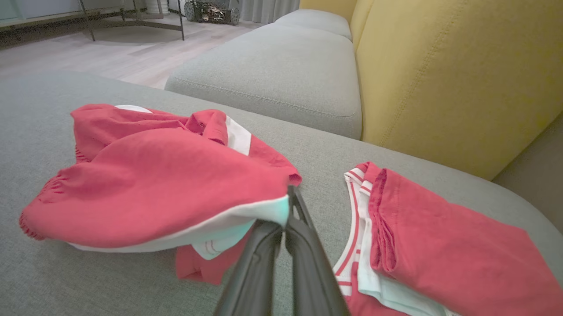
closest between the yellow backrest near (440,79) and pixel (174,14): The yellow backrest near (440,79).
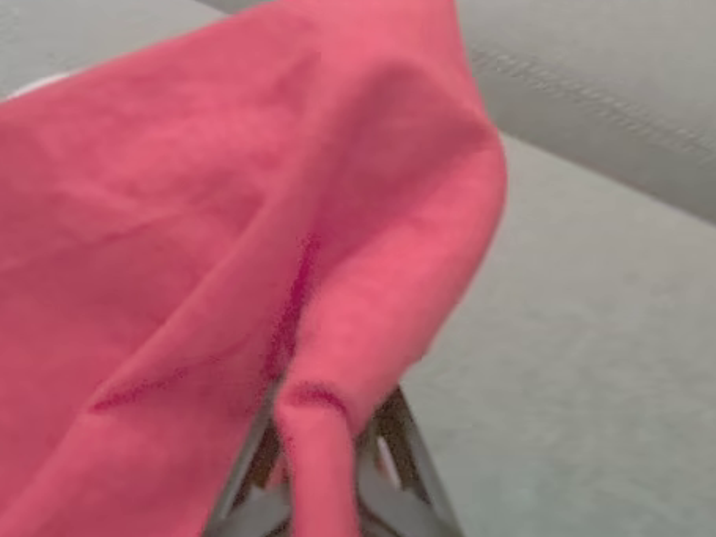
closest between pixel (442,133) and pixel (510,276): Pixel (442,133).
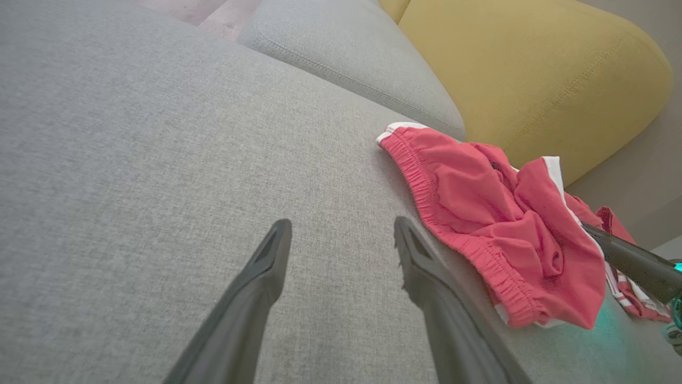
closest between pixel (425,261) and the yellow cushion near (533,69): Pixel (425,261).
